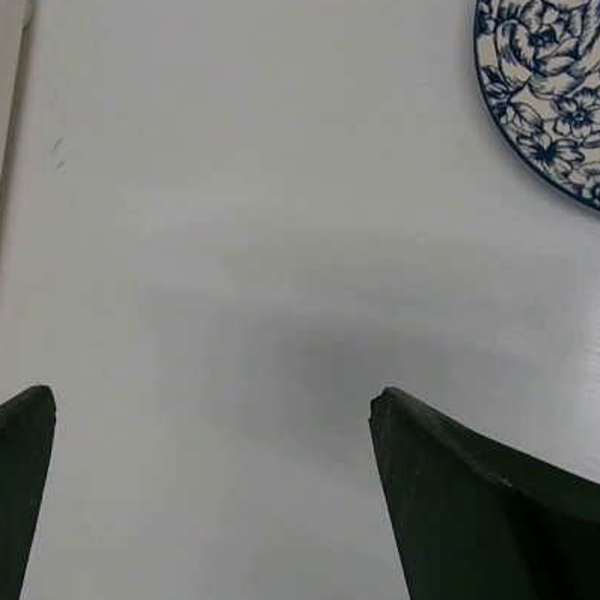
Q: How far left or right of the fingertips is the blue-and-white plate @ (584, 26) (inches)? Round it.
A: 7 in right
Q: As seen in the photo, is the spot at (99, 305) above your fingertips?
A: yes
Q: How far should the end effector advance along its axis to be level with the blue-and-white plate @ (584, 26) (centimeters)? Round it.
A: approx. 22 cm
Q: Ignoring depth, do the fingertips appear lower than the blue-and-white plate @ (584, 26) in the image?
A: yes
